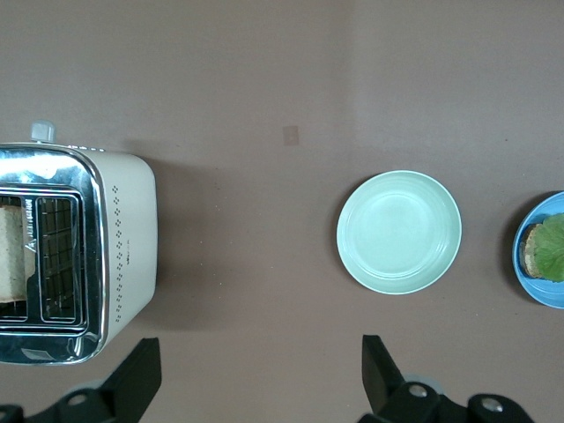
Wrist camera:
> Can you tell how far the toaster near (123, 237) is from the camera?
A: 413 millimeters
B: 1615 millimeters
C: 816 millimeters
A: 413 millimeters
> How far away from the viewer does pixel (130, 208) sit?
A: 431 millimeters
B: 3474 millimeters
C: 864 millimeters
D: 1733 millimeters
A: 431 millimeters
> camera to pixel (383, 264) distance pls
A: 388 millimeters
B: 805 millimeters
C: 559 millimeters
C: 559 millimeters
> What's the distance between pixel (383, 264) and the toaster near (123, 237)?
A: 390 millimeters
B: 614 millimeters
A: 390 millimeters
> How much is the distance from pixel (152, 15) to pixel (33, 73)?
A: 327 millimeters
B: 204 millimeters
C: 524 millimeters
B: 204 millimeters
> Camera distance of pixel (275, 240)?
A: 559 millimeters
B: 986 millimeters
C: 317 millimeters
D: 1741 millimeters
A: 559 millimeters
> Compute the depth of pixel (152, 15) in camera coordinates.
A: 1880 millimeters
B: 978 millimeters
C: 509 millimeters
C: 509 millimeters
